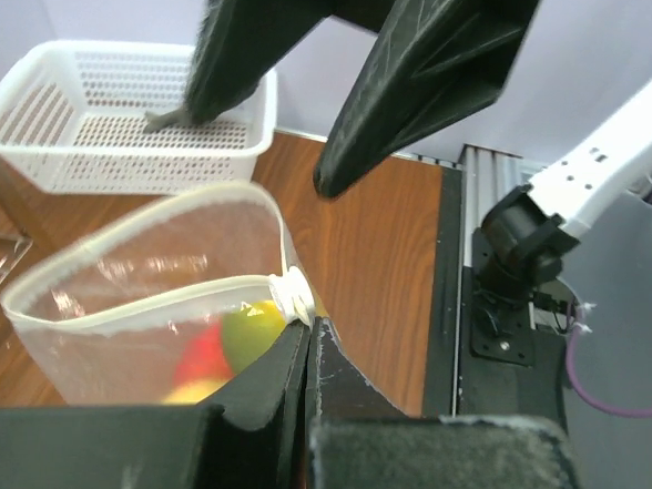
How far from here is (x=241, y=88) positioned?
0.524 feet

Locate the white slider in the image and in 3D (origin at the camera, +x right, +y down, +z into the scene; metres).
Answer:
(293, 295), at (-0.010, 0.016, 0.133)

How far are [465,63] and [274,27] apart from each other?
0.228 feet

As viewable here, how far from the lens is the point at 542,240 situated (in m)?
0.410

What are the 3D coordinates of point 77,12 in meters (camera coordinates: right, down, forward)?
(-0.409, -0.380, 0.719)

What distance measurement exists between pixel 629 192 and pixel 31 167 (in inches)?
33.92

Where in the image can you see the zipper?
[142,307]

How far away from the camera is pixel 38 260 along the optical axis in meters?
0.458

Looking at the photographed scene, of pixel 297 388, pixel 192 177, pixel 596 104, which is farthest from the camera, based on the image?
pixel 596 104

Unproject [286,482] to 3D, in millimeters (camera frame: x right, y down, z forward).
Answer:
(-6, 35, 63)

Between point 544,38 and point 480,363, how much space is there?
1.466 ft

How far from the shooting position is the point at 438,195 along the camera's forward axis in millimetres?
654

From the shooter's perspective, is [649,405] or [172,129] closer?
[649,405]

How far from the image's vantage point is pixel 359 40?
645 millimetres

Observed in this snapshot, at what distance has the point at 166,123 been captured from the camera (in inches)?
27.26

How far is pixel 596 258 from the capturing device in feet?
1.917

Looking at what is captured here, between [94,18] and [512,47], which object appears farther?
[94,18]

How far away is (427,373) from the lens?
0.464 meters

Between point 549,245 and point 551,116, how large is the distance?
0.341m
